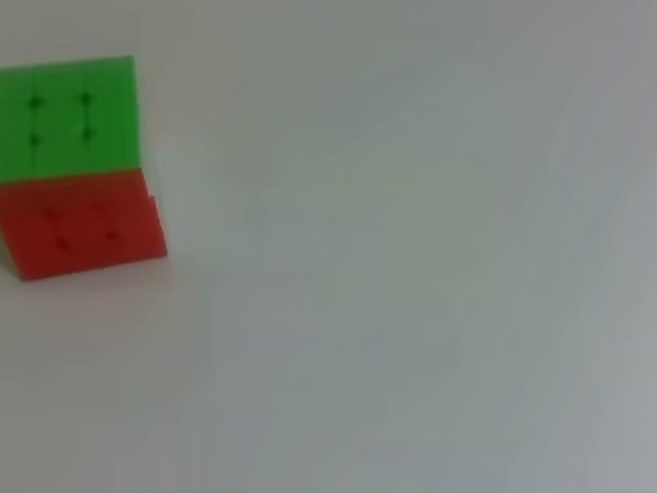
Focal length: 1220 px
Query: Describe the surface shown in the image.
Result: It is a plain, smooth, pale grey or off-white surface.
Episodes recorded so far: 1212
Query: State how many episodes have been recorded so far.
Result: 1212 episodes
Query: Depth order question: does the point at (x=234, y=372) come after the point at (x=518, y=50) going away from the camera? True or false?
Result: False.
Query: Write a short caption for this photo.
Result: Green and red block on a pale surface
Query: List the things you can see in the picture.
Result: A green and red block with dark dots sits on a pale grey surface.
